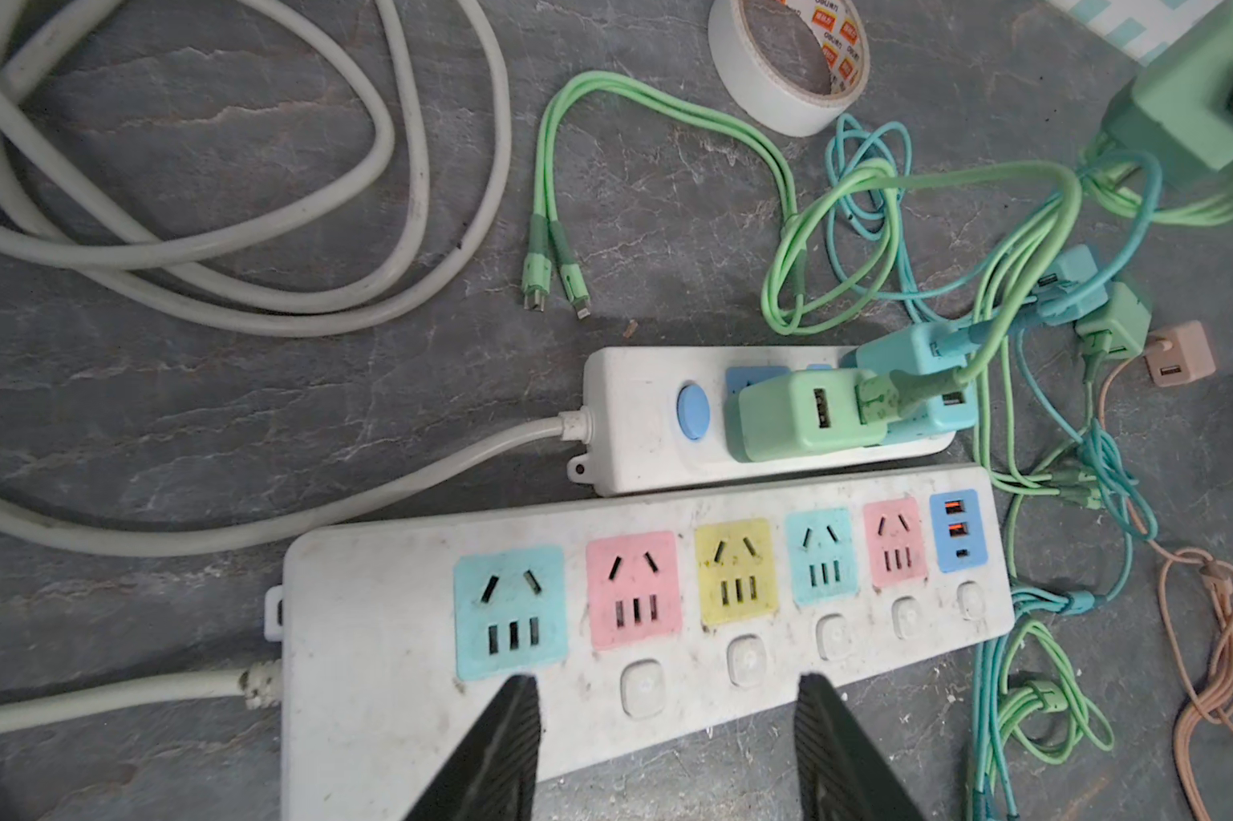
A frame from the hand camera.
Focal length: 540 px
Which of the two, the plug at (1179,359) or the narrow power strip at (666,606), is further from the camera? The plug sits farther back.
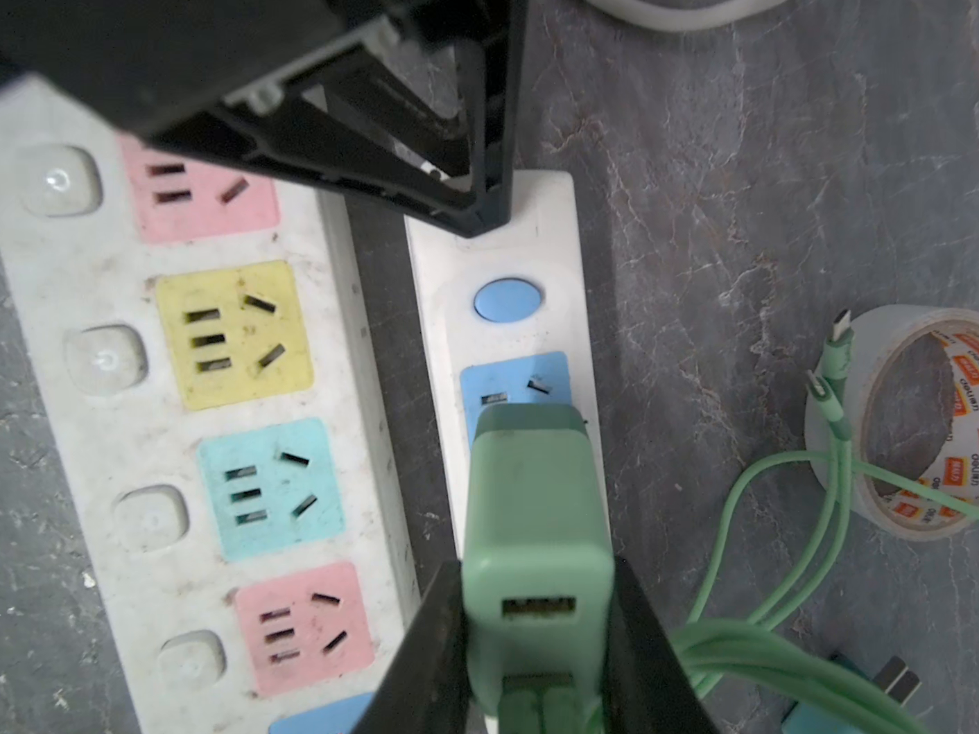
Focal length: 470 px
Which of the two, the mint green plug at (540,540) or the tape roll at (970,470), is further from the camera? The tape roll sits farther back.
